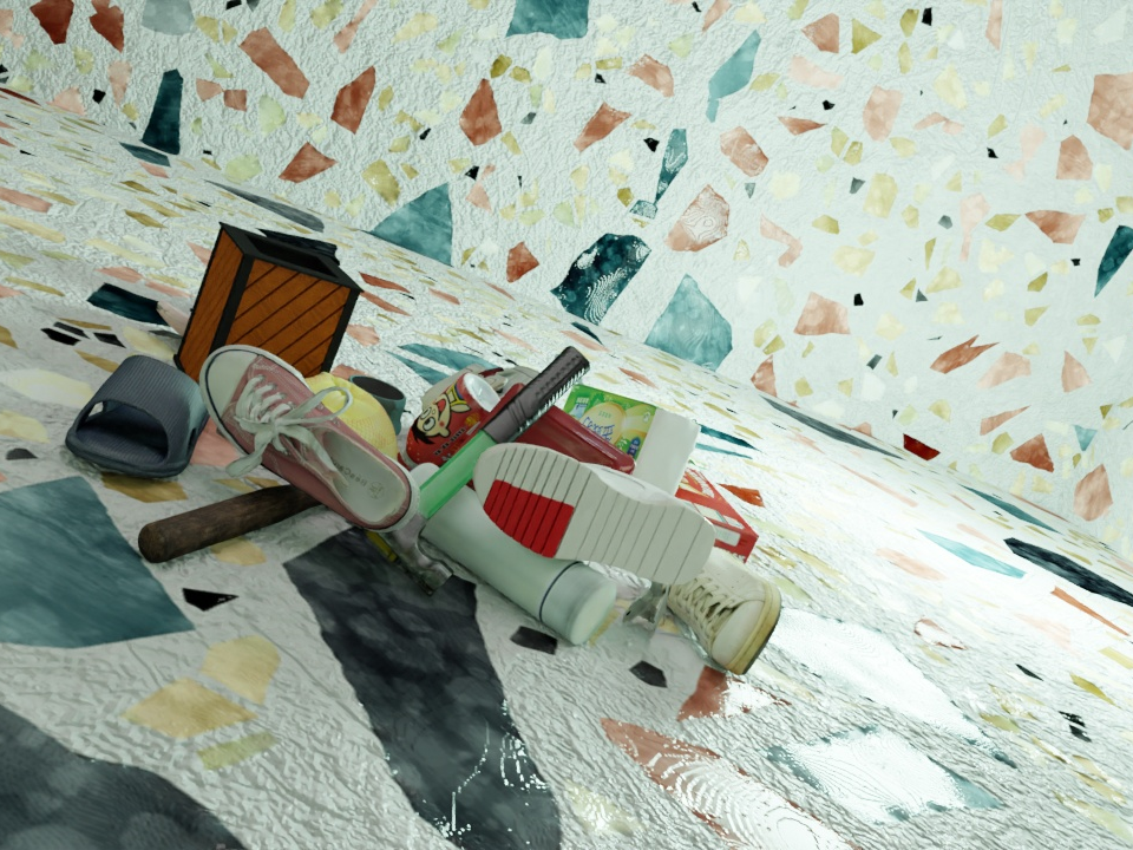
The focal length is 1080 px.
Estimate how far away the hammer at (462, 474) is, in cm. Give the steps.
Opposite edges: (572, 347), (417, 580)
Real span across the line of sight ≈ 26.4 cm
Apparent span = √((572 − 417)² + (580 − 347)²) = 280 px
Depth = focal length × real span ÷ apparent span = 1080 × 26.4 ÷ 280 = 101.8 cm
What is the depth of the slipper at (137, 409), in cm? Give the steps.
Opposite edges: (164, 362), (112, 472)
Real span across the line of sight ≈ 11.4 cm
Apparent span = √((164 − 112)² + (472 − 362)²) = 122 px
Depth = focal length × real span ÷ apparent span = 1080 × 11.4 ÷ 122 = 100.9 cm
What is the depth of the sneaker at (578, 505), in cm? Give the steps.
Opposite edges: (473, 479), (710, 554)
Real span across the line of sight ≈ 22.7 cm
Apparent span = √((710 − 473)² + (554 − 479)²) = 249 px
Depth = focal length × real span ÷ apparent span = 1080 × 22.7 ÷ 249 = 98.5 cm
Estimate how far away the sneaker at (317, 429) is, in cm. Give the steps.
Opposite edges: (200, 387), (415, 487)
Real span across the line of sight ≈ 20.0 cm
Apparent span = √((415 − 200)² + (487 − 387)²) = 237 px
Depth = focal length × real span ÷ apparent span = 1080 × 20.0 ÷ 237 = 91.1 cm
